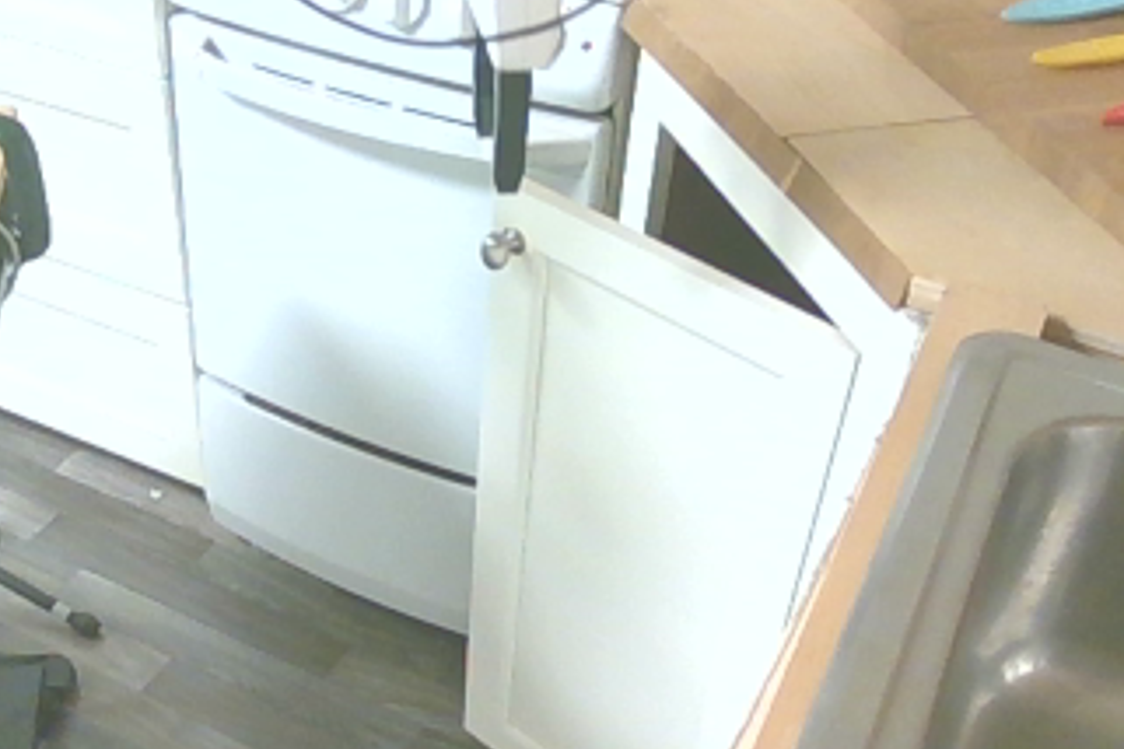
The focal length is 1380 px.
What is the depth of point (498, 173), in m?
0.93
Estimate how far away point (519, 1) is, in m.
0.82
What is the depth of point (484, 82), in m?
0.98
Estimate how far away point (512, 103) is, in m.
0.89
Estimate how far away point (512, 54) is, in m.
0.83
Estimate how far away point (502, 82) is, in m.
0.88
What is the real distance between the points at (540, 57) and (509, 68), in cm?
4.0
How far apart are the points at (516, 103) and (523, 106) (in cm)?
0.5
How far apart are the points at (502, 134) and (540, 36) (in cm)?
9.4
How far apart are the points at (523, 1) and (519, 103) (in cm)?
8.8
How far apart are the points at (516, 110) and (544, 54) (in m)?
0.07
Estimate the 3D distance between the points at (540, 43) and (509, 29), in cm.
2.1
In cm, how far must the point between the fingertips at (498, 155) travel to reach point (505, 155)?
5.5
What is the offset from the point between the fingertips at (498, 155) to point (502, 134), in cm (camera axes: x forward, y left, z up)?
-6.5, -0.1, 0.4
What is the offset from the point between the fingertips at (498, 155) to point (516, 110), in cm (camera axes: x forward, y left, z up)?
-7.6, -0.9, 1.8
